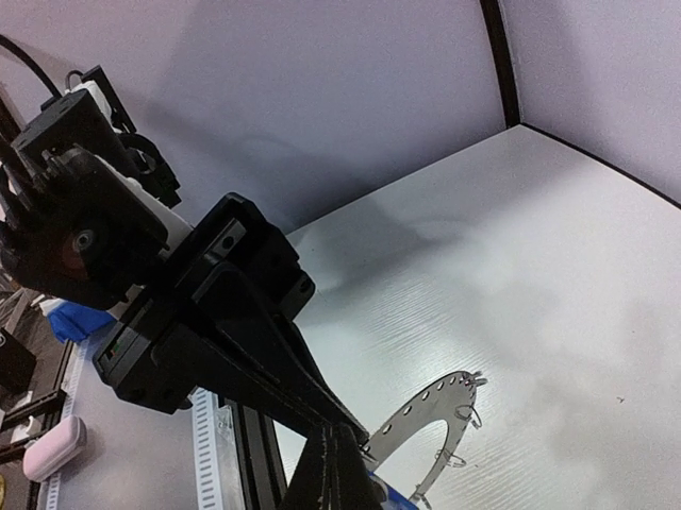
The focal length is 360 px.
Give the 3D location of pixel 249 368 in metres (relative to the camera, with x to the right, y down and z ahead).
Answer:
(-0.028, 0.039, 0.120)

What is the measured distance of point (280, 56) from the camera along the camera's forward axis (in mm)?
609

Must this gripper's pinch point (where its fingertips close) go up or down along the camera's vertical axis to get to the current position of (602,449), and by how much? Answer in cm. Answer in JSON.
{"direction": "down", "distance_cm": 13.9}

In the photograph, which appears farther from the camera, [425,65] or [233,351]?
[425,65]

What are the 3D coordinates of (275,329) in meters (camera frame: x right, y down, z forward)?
(-0.020, 0.026, 0.124)

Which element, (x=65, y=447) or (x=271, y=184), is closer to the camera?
(x=65, y=447)

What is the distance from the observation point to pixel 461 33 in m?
0.676

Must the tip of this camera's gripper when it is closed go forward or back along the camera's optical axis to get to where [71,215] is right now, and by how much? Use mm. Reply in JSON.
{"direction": "back", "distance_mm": 23}

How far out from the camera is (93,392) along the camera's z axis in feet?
1.990

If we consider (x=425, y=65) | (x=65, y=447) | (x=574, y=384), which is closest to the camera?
(x=574, y=384)

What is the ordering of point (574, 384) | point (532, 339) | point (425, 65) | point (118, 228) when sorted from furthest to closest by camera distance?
point (425, 65) → point (532, 339) → point (574, 384) → point (118, 228)

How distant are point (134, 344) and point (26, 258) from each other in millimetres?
68

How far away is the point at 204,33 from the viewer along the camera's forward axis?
543 millimetres

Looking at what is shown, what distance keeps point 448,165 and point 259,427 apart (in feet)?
2.025

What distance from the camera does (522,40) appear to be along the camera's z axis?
0.630 metres

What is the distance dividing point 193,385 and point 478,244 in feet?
1.587

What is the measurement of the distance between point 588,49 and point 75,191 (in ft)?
2.446

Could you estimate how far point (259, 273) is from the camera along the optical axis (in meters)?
0.167

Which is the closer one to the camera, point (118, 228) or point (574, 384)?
point (118, 228)

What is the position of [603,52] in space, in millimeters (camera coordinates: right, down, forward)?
(470, -351, 435)

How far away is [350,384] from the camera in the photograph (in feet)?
1.438

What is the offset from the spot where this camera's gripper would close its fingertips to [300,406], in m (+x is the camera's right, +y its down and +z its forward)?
(-0.011, 0.000, 0.024)

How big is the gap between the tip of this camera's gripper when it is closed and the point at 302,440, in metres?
0.356

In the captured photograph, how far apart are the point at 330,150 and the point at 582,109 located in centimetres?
53.8

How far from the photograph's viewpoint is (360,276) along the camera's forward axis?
0.581 meters

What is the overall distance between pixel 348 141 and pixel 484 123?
36.5cm

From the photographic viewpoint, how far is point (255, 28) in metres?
0.567
